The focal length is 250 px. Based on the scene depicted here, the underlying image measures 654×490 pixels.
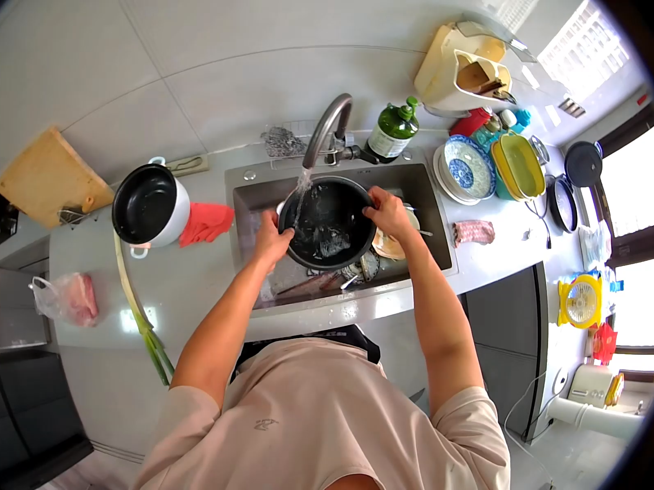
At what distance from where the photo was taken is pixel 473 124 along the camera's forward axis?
0.71 m

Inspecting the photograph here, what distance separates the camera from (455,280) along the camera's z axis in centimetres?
72.5

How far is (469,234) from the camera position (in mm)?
738

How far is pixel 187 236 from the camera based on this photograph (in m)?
0.63

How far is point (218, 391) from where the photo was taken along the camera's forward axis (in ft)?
1.00

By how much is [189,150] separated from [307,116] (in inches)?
14.41

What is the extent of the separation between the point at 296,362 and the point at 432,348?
242mm

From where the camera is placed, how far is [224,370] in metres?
0.34

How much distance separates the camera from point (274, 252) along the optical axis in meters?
0.49

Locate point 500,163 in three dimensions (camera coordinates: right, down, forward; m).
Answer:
(0.620, -0.282, 0.697)

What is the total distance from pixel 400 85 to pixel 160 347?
1017 mm

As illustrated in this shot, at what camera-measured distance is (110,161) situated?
0.58 metres

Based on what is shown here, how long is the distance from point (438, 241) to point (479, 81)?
53.1 centimetres

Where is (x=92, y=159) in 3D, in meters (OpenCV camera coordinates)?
(-0.819, -0.314, 0.555)

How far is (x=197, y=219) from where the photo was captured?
2.093 ft

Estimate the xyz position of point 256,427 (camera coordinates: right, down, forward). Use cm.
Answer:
(-7.9, 22.3, 23.6)

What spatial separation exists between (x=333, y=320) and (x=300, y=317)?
9.3cm
